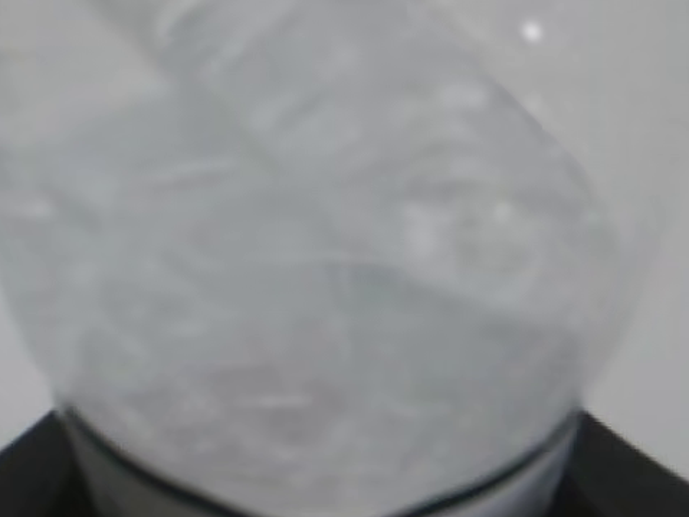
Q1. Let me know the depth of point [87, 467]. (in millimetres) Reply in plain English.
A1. Point [87, 467] is at a depth of 81 millimetres.

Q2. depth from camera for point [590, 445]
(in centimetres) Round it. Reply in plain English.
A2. From the viewpoint of this photo, point [590, 445] is 9 centimetres away.

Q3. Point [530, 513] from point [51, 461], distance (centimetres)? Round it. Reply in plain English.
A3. The real-world distance between point [530, 513] and point [51, 461] is approximately 6 centimetres.

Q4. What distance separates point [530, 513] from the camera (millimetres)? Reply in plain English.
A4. From where the picture was taken, point [530, 513] is about 91 millimetres away.

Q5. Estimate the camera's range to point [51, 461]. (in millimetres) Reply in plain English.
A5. Looking through the camera, point [51, 461] is about 81 millimetres away.

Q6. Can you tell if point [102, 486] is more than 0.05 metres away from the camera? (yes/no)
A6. yes

